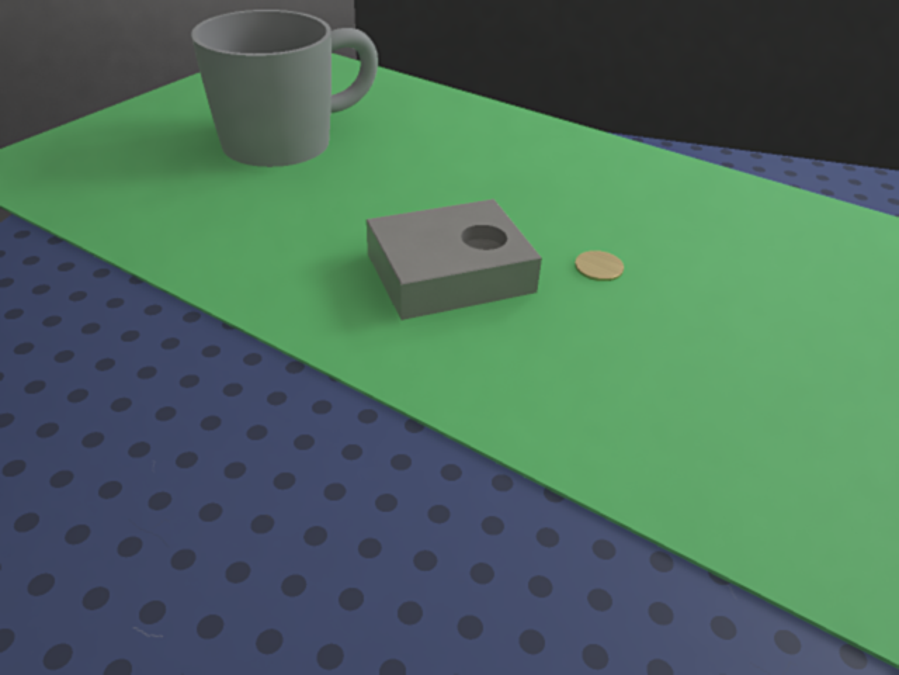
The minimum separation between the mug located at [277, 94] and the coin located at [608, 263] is 0.161 m.
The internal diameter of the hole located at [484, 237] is 0.020 m.
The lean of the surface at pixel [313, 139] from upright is 7°.
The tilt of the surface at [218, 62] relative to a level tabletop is 88°.
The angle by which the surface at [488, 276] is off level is 89°.
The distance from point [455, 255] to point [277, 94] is 0.139 m.
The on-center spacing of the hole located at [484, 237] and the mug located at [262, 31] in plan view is 0.166 m.
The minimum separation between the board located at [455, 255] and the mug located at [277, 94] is 0.093 m.
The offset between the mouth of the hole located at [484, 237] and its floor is 0.007 m.
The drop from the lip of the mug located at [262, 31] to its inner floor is 0.055 m.
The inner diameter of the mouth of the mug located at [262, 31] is 0.066 m.
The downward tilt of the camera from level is 40°.
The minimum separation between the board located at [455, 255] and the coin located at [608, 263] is 0.024 m.
